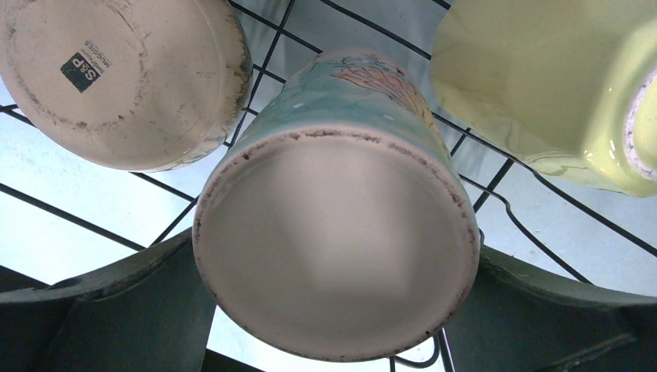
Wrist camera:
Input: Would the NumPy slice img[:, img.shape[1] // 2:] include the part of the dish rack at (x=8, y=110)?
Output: no
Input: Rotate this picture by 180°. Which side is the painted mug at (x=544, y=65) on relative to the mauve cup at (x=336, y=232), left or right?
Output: left
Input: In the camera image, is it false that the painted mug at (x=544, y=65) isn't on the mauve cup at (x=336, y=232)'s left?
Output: no
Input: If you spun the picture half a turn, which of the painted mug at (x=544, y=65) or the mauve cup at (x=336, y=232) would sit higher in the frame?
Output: the mauve cup
